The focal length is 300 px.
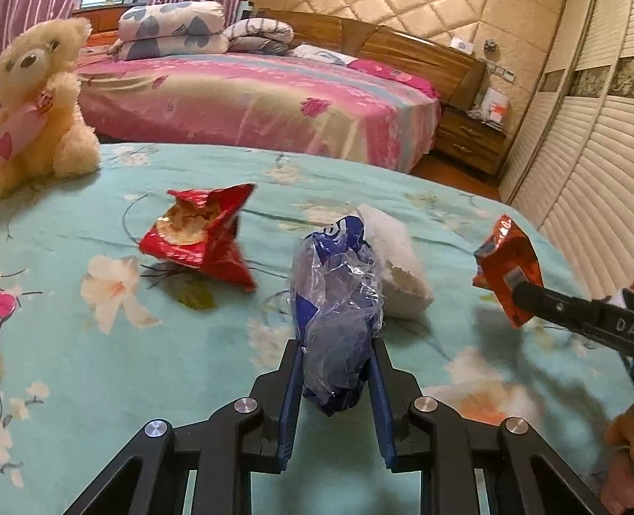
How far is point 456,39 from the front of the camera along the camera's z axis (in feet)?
5.50

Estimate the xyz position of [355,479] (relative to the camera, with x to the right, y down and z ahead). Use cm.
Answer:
(1.7, 10.8, 12.4)

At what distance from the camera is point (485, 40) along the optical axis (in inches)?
62.85

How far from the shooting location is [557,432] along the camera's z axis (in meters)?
0.15

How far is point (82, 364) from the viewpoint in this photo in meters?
0.13

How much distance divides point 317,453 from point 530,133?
2141 millimetres

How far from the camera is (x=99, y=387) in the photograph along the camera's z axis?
0.418 feet

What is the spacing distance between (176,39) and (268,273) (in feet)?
4.76

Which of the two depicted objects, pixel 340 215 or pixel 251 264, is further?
pixel 340 215

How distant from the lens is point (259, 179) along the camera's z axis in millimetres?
323

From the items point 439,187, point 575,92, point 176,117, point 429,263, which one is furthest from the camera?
point 575,92

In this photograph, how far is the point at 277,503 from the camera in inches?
4.27

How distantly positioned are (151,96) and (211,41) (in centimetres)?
68.8

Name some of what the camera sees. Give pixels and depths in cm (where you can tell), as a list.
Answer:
- crumpled blue-and-clear plastic bag (339,322)
- white block (399,273): 17.8 cm

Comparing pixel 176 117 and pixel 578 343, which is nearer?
pixel 578 343

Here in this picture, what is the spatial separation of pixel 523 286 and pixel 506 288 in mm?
15

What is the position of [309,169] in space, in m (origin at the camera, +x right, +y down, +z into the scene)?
(-0.010, -0.106, 0.364)

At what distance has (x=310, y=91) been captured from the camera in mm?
691
